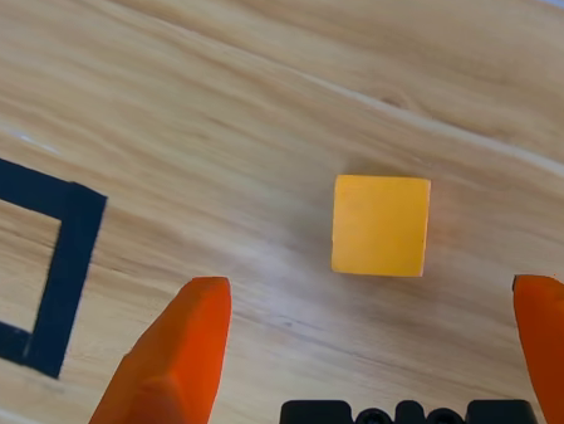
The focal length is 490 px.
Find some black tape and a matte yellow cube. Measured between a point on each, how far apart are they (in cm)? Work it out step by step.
Black tape: pixel (35, 191), depth ≈ 24.3 cm
Matte yellow cube: pixel (379, 210), depth ≈ 19.9 cm
Gap in the image plane ≈ 17.0 cm
Depth gap = 24.3 - 19.9 = 4.4 cm
Distance = √(gap in the image plane² + depth gap²) = √(17.0² + 4.4²) = 17.6 cm
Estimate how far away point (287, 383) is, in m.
0.26
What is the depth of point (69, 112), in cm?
23.6
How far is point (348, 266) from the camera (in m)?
0.20
